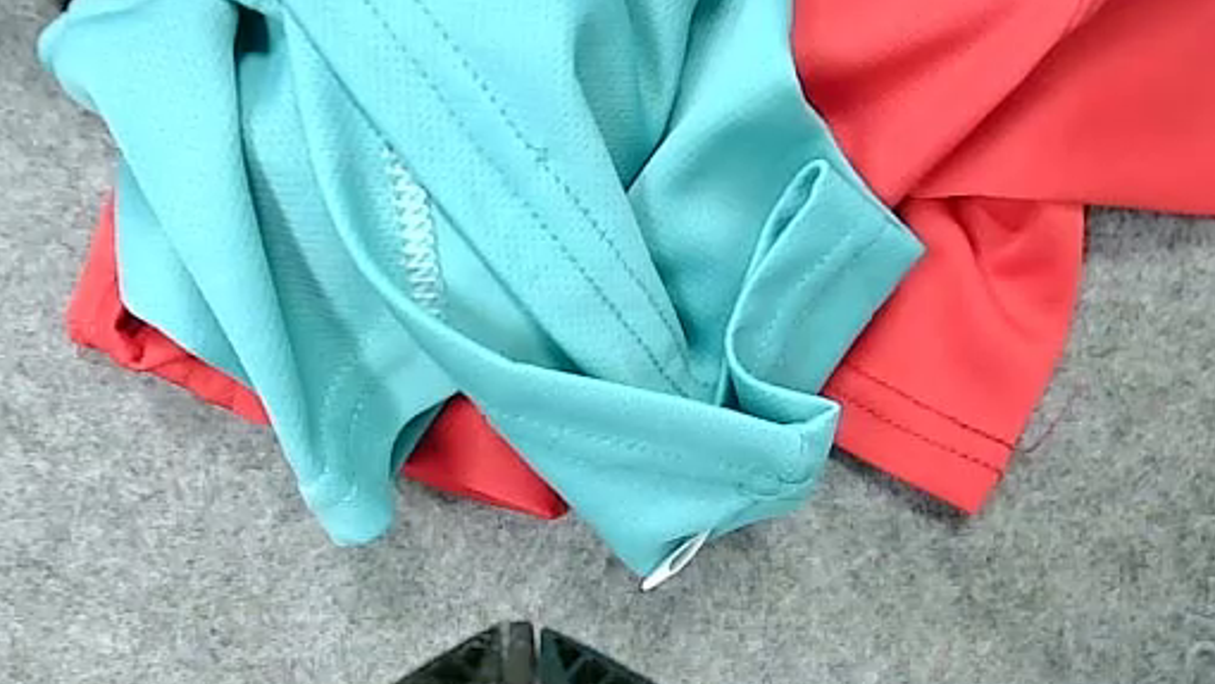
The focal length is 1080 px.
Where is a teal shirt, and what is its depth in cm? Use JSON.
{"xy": [513, 163], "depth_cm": 17.8}
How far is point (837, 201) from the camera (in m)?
0.205
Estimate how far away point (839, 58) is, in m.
0.206
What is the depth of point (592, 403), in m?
0.190
